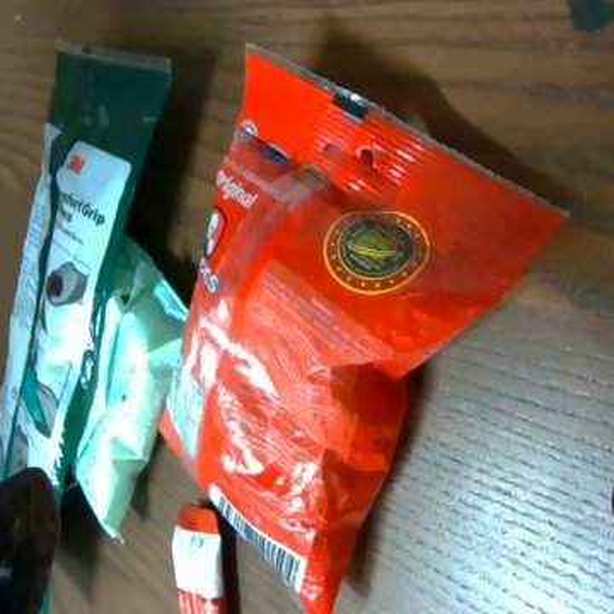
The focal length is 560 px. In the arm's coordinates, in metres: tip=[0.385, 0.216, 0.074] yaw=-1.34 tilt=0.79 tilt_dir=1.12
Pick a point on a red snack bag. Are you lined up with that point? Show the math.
Red snack bag: pixel (374, 239)
Where the gripper would land if it went straight down: (501, 435)
Offset right in the picture ≈ -0.022 m
Offset up in the picture ≈ 0.055 m
Picture right, in the arm's axes = (cos(yaw), sin(yaw)) = (cos(-1.34), sin(-1.34)) = (0.229, -0.973)
Picture up, in the arm's axes = (-sin(yaw), cos(yaw)) = (0.973, 0.229)
Move = offset right × picture right + offset up × picture up = -0.022 × (0.229, -0.973) + 0.055 × (0.973, 0.229) = (0.048, 0.034) m
New position = tip + move = (0.385, 0.216) + (0.048, 0.034) = (0.433, 0.250) m
Length of the move = √(0.048² + 0.034²) = 0.059 m
Lined up (within 0.02 m)? 0.059 ≥ 0.02, so no
